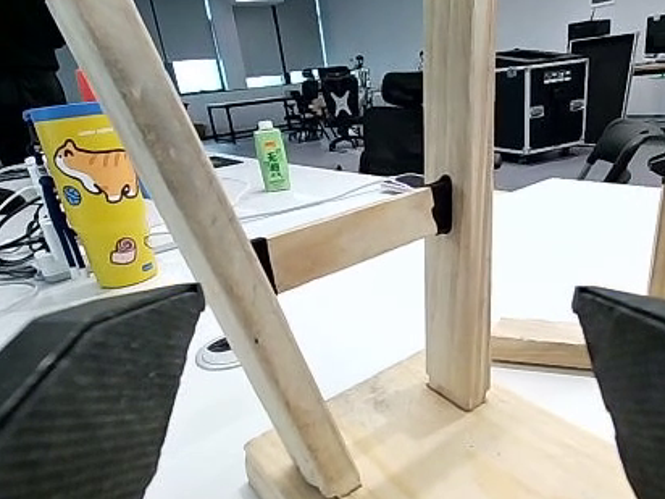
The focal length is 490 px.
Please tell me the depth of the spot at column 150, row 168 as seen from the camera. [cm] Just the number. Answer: 17.2
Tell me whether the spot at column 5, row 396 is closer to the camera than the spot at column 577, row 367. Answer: yes
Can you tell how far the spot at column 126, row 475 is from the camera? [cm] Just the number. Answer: 7.4
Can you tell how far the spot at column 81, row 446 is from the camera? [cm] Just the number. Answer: 6.5
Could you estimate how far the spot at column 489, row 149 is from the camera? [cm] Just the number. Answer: 24.2
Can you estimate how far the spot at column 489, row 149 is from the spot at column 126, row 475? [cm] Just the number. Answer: 21.7
